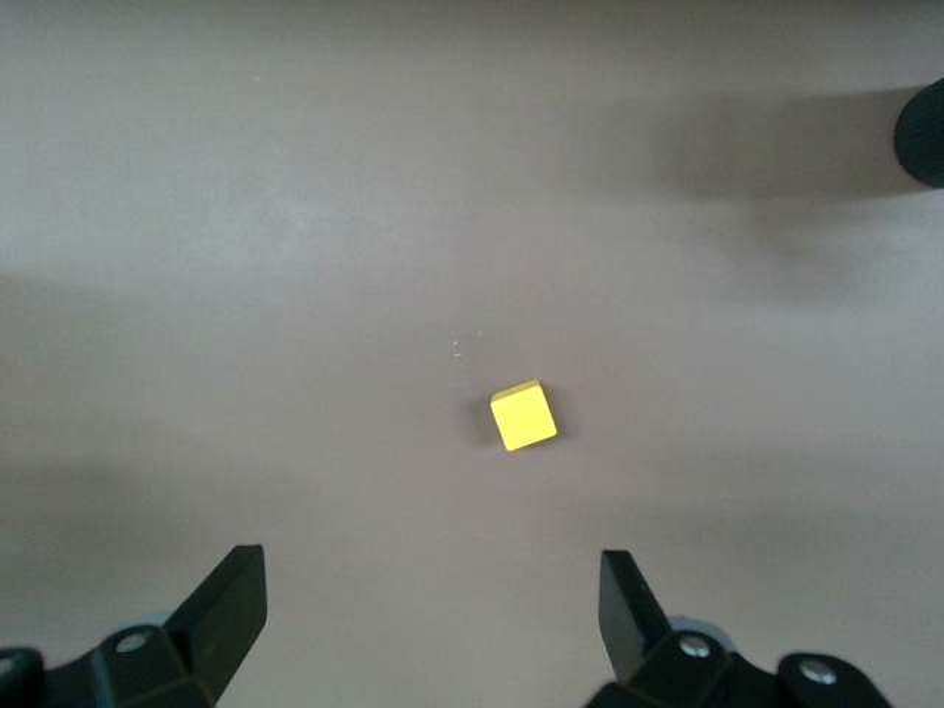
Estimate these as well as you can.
Question: How far apart sideways are the gripper tips and the small bright yellow cube at (x=519, y=409), and in what direction?
Answer: Right by 5.5 cm

Question: What's the forward offset of the small bright yellow cube at (x=519, y=409) from the fingertips along the tool axis?
Answer: 36.8 cm

